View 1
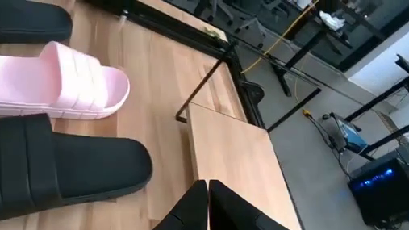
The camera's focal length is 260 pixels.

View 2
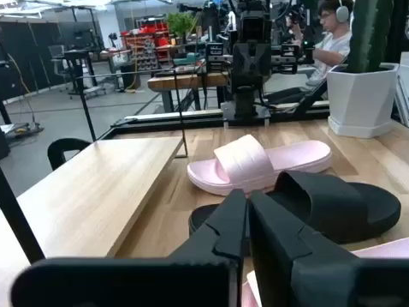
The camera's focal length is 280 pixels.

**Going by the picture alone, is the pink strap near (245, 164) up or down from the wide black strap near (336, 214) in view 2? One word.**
Up

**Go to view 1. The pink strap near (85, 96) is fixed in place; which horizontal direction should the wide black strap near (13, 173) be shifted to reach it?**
Right

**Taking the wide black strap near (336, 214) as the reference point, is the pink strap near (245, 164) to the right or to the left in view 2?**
Left

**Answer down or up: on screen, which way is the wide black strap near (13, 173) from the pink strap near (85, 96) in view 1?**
Down

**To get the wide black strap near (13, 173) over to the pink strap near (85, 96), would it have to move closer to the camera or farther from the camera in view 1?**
Farther

